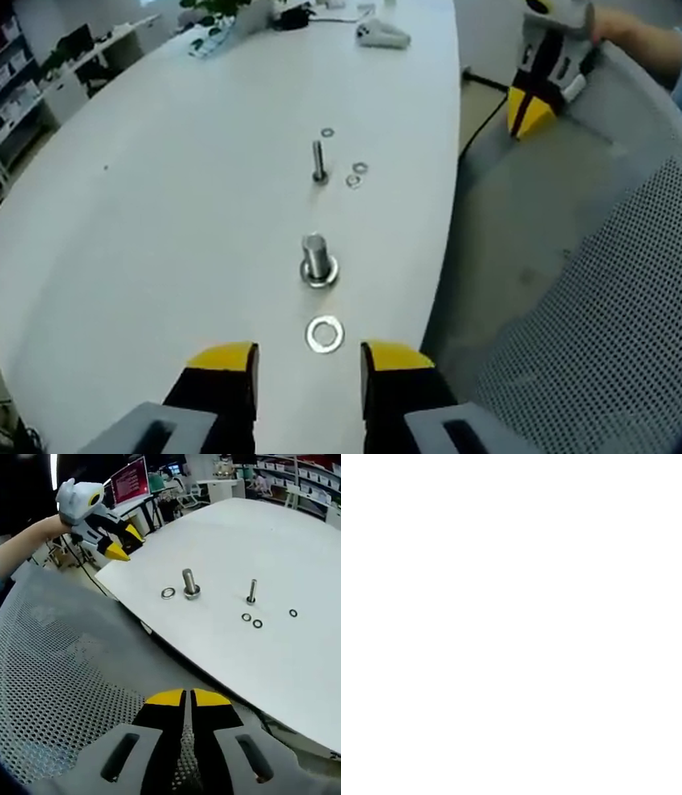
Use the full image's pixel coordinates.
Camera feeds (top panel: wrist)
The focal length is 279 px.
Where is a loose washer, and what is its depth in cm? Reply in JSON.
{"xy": [326, 335], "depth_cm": 24.2}
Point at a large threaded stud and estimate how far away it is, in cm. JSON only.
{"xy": [317, 257], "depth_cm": 23.2}
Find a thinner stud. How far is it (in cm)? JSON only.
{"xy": [320, 157], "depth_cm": 31.5}
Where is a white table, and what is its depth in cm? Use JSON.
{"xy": [154, 216], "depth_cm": 35.7}
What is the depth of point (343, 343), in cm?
23.6
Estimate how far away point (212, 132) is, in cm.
44.9
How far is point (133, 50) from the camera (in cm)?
244.8
